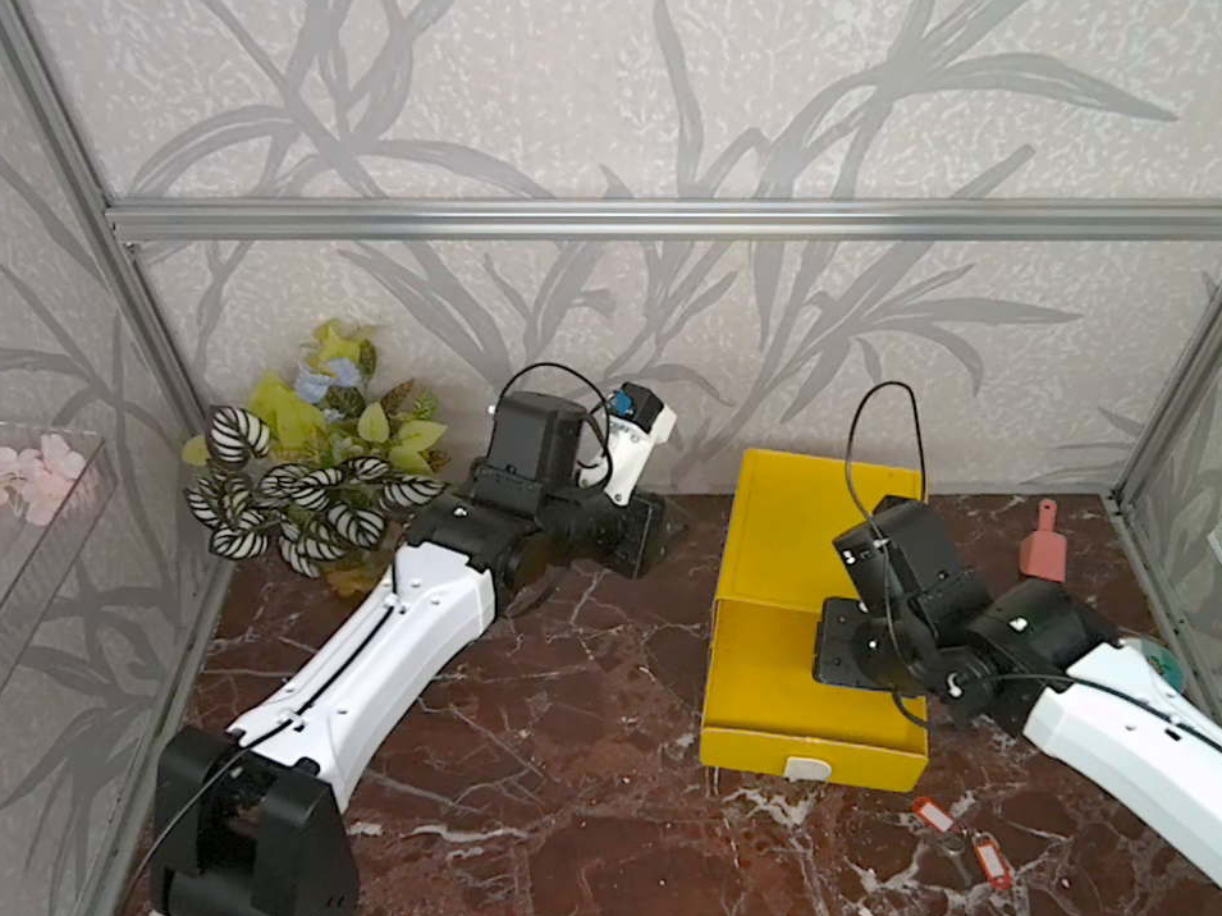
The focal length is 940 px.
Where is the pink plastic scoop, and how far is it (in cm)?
(1043, 553), 115.1 cm
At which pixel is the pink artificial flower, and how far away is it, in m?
(39, 481), 0.782 m
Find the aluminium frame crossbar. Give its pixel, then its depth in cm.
(132, 224), 95.2 cm
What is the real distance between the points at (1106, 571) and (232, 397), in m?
1.087
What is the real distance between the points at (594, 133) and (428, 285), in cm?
24.9
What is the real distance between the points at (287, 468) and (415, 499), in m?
0.130
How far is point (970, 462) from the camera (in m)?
1.251
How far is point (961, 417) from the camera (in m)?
1.199
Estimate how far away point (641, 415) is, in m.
0.741
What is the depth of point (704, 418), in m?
1.192
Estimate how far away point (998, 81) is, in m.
0.883
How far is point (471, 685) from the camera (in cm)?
105.1
